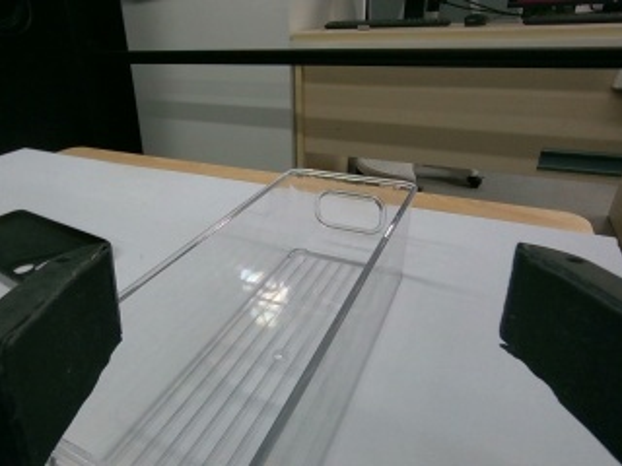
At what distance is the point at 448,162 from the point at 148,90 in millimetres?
1247

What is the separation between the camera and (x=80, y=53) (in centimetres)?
142.6

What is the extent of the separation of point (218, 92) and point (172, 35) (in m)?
0.28

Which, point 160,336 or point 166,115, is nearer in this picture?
point 160,336

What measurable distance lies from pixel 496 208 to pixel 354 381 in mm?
338

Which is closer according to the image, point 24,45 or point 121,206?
point 121,206

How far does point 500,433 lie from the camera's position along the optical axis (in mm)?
211

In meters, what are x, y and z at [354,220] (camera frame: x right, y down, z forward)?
(0.035, -0.010, 0.354)

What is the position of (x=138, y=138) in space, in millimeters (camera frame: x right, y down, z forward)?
(-669, -367, 1586)

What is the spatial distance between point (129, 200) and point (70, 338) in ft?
1.43

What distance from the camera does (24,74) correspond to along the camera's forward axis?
1374 millimetres

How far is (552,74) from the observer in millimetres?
1238

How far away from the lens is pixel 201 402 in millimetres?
219

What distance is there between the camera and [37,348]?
6.0cm

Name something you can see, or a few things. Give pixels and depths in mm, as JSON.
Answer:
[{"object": "tray", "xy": [288, 321], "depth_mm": 279}]

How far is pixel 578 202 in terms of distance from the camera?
1.93 m

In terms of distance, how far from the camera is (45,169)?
1.870 feet

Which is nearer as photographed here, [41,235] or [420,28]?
[41,235]
